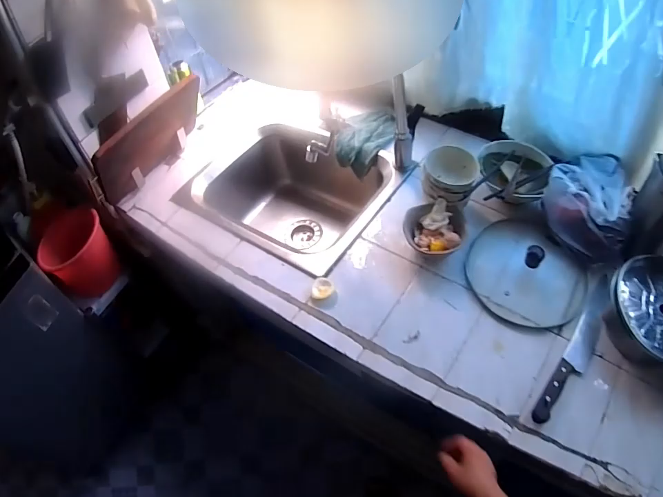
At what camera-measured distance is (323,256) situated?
2.920 ft

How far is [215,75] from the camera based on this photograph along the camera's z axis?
4.488 ft

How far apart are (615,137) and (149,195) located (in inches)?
47.05

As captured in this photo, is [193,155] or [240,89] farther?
[240,89]

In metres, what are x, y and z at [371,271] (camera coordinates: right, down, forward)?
(0.079, 0.046, 0.850)

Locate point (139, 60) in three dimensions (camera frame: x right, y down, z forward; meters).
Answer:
(-0.499, -0.500, 0.952)

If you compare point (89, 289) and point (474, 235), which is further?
point (89, 289)

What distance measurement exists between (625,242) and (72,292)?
4.485ft

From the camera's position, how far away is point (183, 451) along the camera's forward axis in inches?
52.31

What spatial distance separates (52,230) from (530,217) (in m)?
1.255

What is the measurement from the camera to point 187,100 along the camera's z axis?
1.044 m

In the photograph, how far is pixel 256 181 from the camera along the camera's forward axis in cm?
122.6

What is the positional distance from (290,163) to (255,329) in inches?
21.19

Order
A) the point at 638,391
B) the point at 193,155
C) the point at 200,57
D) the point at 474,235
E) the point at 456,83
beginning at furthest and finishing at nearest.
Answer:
the point at 200,57 → the point at 193,155 → the point at 456,83 → the point at 474,235 → the point at 638,391

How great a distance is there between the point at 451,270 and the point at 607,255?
0.357 m

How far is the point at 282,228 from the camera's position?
1233mm

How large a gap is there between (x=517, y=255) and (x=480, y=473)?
1.547 ft

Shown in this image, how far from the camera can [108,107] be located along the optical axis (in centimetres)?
94.2

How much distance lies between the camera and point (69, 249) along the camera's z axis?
38.42 inches

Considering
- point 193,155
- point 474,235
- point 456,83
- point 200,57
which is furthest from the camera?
point 200,57

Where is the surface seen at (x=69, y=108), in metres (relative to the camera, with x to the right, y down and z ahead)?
(-0.640, -0.358, 0.860)

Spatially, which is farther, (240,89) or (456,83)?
(240,89)

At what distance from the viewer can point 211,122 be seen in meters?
1.265
